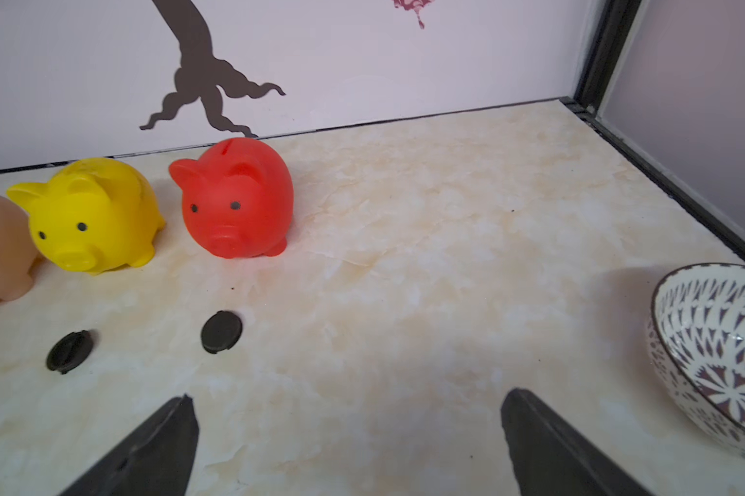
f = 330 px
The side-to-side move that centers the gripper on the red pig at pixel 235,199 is 10 centimetres to the left.
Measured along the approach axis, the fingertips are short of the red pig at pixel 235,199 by 20 centimetres.
